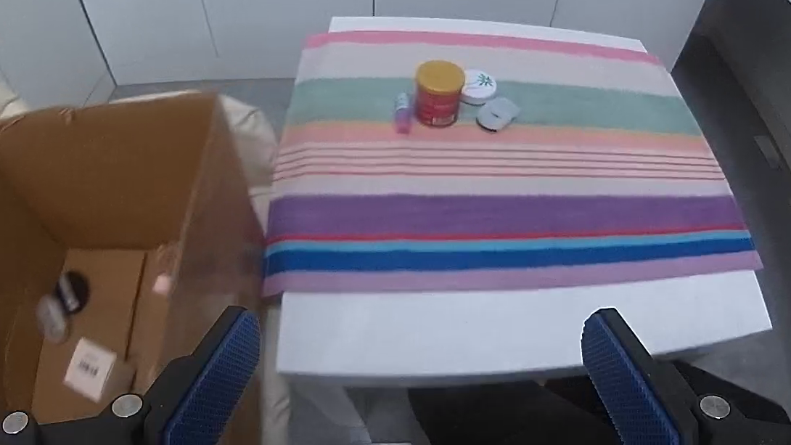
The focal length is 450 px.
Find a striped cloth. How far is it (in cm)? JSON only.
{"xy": [496, 210], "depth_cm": 45.8}
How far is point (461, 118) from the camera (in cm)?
53.5
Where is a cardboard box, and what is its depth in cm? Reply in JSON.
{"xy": [60, 196], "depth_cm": 35.2}
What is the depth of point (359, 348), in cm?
36.5
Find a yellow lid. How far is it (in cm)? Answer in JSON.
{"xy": [439, 85], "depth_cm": 48.0}
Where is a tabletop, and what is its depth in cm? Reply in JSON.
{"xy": [496, 319], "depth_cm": 38.8}
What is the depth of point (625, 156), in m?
0.518
